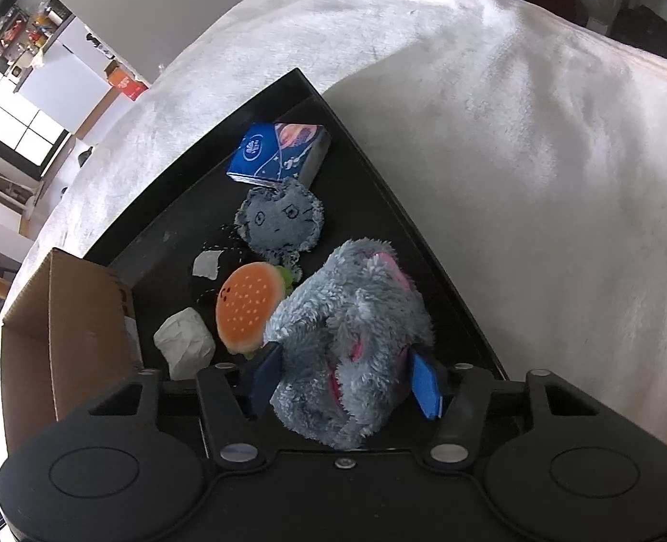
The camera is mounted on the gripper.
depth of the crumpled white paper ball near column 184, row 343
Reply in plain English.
I'd estimate 21.1 cm.

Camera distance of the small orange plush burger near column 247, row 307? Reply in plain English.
Approximately 19.3 cm.

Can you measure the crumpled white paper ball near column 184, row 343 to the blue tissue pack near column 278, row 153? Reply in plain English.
Looks like 13.9 cm.

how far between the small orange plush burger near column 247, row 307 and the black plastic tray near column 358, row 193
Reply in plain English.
roughly 9.5 cm

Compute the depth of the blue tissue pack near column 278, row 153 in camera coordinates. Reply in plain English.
23.1 cm, roughly.

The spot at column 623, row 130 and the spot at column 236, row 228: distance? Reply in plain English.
It comes to 26.4 cm.

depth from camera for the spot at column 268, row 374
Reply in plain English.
The spot at column 268, row 374 sits about 11.8 cm away.

